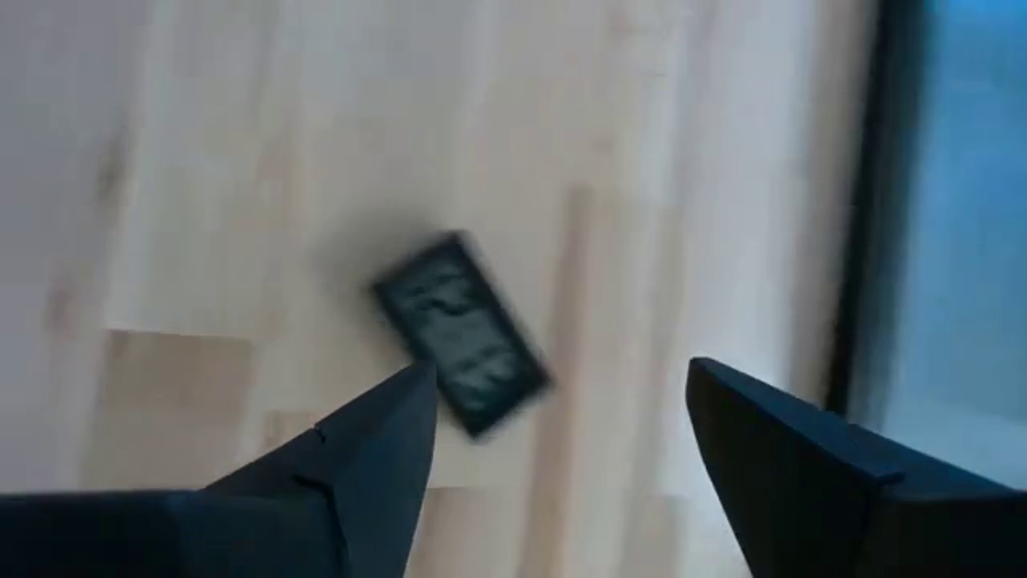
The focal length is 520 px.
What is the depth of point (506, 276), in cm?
18.1
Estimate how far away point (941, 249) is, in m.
0.26
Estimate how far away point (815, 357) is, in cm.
23.5
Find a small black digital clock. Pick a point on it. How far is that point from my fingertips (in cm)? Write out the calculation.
Where the fingertips would meet: at (575, 378), depth ≈ 10.9 cm
Small black digital clock: at (437, 297), depth ≈ 16.0 cm
Forward = object depth - fingertip depth = 16.0 - 10.9 = 5.1 cm
Right of the fingertips ≈ -3.7 cm
Down from the fingertips ≈ -1.6 cm
Straight-line distance = √(forward² + right² + down²) = √(5.1² + (-3.7)² + (-1.6)²) = 6.5 cm
